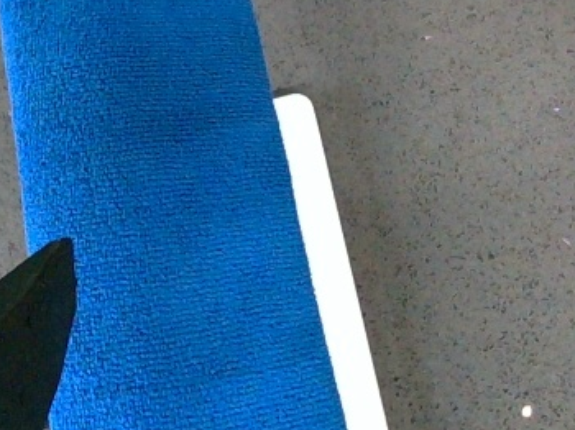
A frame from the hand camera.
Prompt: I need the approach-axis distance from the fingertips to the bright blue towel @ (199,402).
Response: Estimated 68 millimetres.

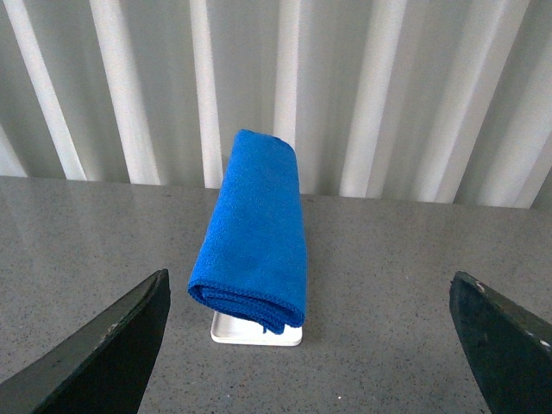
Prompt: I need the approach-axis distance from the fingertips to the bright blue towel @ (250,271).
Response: Estimated 163 millimetres.

